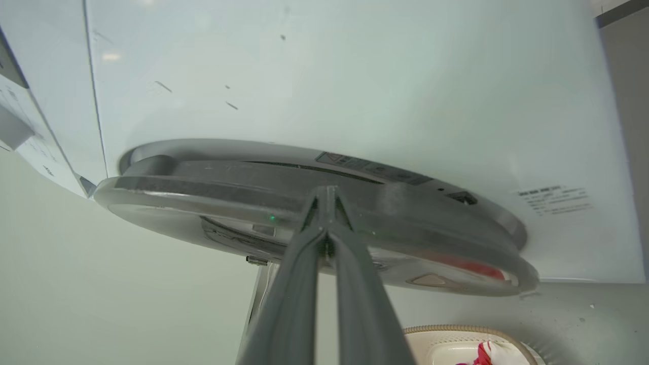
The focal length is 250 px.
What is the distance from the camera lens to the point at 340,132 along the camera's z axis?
0.119 meters

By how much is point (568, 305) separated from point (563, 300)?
0.011m

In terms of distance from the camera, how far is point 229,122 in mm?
128

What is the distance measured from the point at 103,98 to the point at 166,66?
0.058 m

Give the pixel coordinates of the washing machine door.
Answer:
(203, 175)

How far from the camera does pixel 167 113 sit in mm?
131

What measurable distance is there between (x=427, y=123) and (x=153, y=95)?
0.129 meters

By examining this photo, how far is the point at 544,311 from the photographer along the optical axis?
0.481 meters

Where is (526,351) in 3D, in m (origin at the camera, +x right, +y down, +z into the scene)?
(0.341, 0.286, 0.398)

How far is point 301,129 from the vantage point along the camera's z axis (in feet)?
0.399

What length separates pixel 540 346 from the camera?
46.5 centimetres

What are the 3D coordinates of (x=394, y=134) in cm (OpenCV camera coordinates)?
(3.4, -2.1, 11.6)

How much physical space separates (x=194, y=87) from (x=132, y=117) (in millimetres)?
61

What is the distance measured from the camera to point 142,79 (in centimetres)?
11.2

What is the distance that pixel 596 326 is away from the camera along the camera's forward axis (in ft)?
1.363

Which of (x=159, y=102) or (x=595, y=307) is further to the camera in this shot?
(x=595, y=307)
